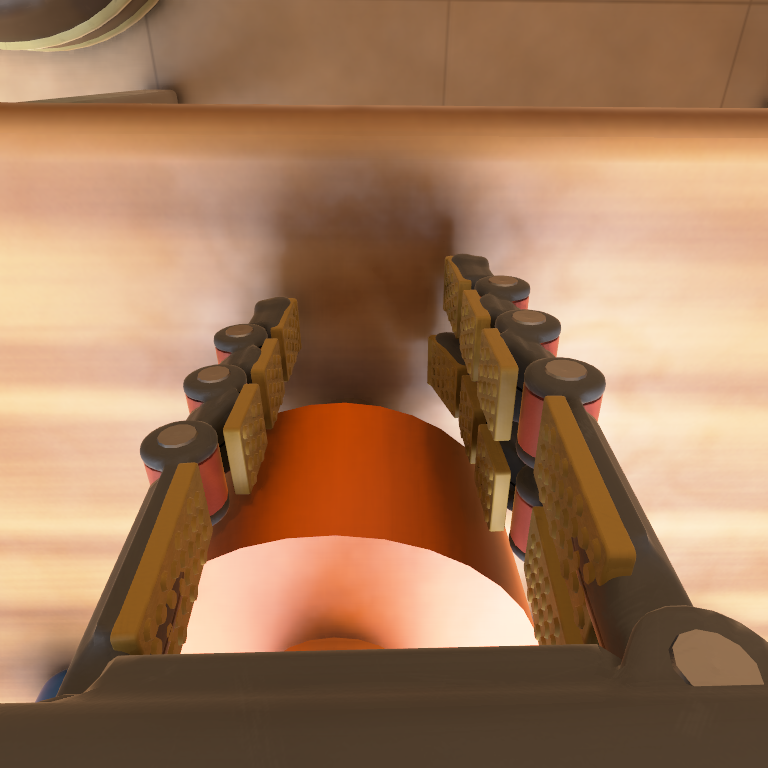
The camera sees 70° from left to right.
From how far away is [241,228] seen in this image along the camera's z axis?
0.599ft

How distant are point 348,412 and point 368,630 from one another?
0.178 feet

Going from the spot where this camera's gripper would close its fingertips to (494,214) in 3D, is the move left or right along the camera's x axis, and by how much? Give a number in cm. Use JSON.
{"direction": "right", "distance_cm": 4.1}

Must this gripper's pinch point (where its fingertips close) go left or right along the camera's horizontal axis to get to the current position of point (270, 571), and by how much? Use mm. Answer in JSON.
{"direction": "left", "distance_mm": 20}

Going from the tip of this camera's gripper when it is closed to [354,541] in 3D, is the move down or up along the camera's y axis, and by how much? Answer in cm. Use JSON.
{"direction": "down", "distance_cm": 4.3}

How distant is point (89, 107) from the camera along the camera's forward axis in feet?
0.571

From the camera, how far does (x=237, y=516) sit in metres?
0.121

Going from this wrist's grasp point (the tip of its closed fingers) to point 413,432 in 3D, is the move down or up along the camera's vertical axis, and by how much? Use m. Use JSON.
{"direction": "down", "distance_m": 0.024}

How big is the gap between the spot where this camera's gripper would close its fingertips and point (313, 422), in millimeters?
35

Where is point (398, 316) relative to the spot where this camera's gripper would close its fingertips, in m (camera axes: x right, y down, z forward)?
(0.009, -0.013, 0.031)

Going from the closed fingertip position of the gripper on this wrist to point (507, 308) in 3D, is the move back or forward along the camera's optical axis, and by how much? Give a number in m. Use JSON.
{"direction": "back", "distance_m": 0.032}

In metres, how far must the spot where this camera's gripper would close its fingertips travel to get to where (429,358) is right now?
0.027

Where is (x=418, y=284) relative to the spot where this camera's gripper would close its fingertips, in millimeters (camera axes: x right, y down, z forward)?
(16, -24, 25)

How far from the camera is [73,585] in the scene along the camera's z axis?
0.266 m

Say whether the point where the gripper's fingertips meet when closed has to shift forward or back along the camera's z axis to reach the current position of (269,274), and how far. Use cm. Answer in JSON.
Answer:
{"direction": "forward", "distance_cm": 2.2}

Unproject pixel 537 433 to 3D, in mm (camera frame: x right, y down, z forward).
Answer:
(29, 9, 105)

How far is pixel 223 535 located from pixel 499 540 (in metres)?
0.067

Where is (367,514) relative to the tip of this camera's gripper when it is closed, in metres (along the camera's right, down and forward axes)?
(0.001, 0.039, -0.053)

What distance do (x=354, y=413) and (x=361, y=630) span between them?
54 mm

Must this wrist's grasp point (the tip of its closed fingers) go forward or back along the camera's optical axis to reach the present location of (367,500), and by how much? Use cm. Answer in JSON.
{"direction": "back", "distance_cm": 4.9}
